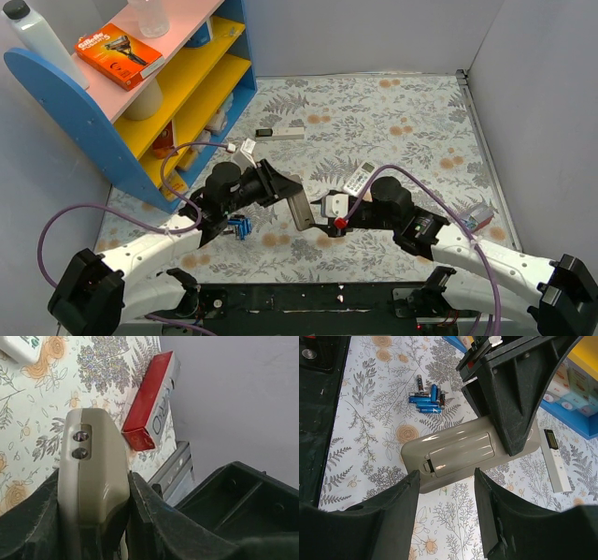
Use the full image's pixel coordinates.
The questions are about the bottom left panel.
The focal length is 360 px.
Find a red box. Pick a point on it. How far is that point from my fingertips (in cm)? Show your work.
Where the fingertips would meet: at (98, 477), depth ≈ 14.9 cm
Red box: at (150, 401), depth ≈ 54.0 cm
Ahead = object depth - fingertip depth = 54.0 - 14.9 = 39.1 cm
Right of the fingertips ≈ 7.5 cm
Down from the fingertips ≈ -6.8 cm
Distance = √(ahead² + right² + down²) = √(39.1² + 7.5² + (-6.8)²) = 40.4 cm
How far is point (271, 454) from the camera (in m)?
0.700
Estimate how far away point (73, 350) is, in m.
0.428
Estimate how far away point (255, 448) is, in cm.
71.0
